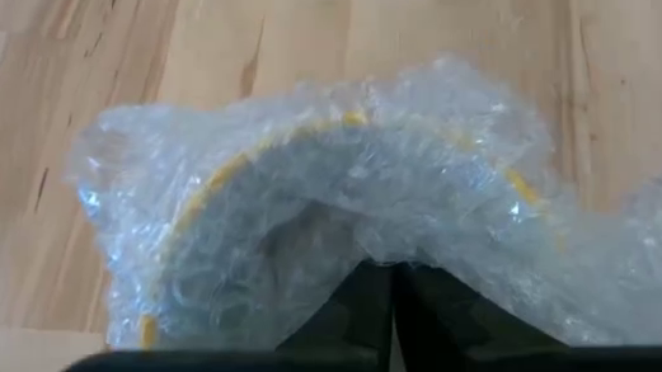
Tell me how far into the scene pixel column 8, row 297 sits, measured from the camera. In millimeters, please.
164
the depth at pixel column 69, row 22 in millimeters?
196
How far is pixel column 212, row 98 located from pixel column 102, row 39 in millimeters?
57
